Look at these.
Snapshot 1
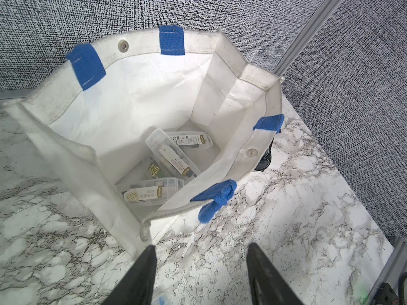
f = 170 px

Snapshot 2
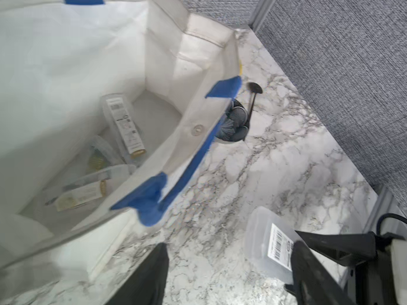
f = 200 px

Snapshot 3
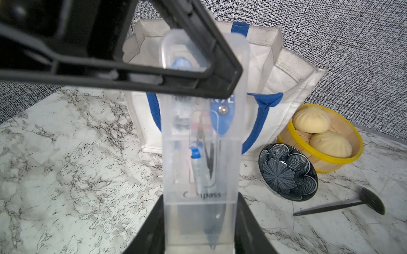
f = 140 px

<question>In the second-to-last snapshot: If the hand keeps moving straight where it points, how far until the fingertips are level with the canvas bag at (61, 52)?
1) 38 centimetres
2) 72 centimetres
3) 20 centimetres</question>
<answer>3</answer>
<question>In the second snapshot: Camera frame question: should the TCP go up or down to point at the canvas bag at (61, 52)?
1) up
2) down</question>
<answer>1</answer>
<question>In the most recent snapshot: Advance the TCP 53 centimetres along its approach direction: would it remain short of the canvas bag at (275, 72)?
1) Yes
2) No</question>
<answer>2</answer>
